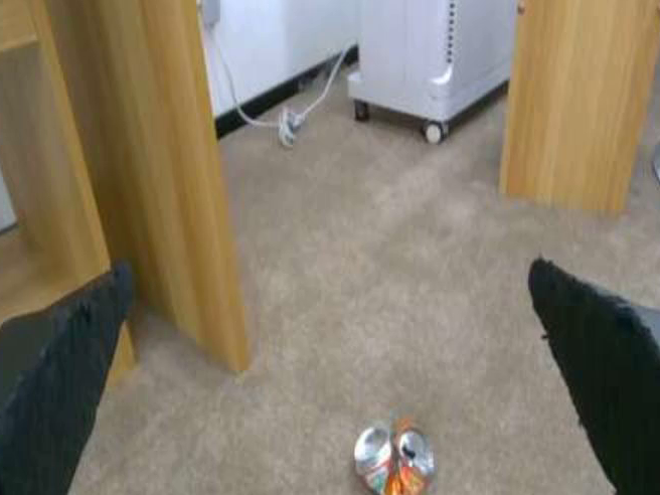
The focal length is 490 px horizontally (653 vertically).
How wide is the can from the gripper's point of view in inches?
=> 3.5
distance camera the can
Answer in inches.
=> 22.4
